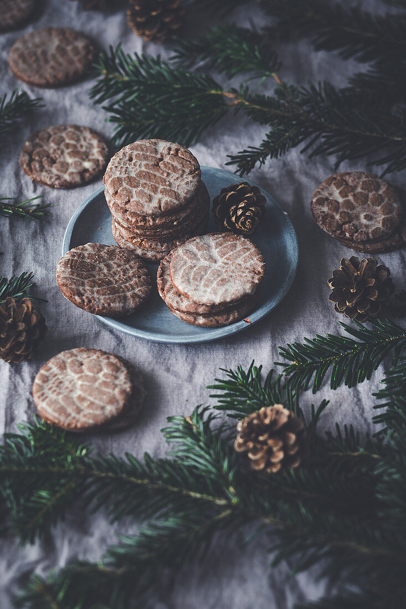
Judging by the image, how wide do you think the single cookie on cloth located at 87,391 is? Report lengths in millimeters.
Roughly 80 millimeters

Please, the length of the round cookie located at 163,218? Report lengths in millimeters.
Roughly 72 millimeters

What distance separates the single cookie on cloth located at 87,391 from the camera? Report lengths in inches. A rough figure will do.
Roughly 17 inches

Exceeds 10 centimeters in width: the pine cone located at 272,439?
No

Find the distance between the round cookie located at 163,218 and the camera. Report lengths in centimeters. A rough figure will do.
Roughly 47 centimeters

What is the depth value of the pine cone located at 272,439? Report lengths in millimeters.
Roughly 398 millimeters

